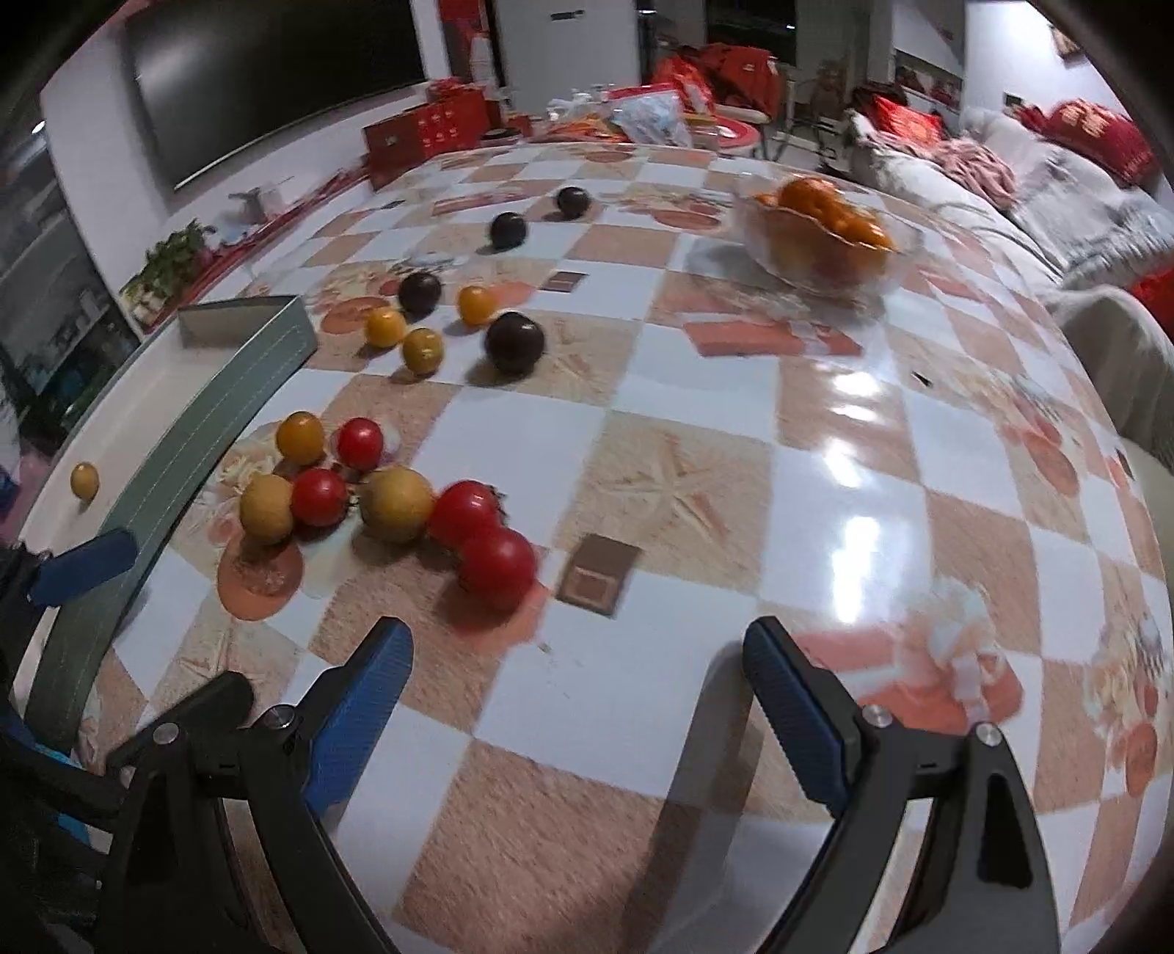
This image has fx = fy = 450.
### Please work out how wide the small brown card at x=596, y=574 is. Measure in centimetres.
Looks like 1.9 cm.

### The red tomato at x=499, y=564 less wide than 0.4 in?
No

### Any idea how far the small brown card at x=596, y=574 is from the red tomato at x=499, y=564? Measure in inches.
Close to 1.2 in.

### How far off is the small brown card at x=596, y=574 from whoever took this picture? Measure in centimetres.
Depth: 13.4 cm.

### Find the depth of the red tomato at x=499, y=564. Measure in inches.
Around 4.6 in.

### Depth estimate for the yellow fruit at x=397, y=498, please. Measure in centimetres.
Maybe 13.0 cm.

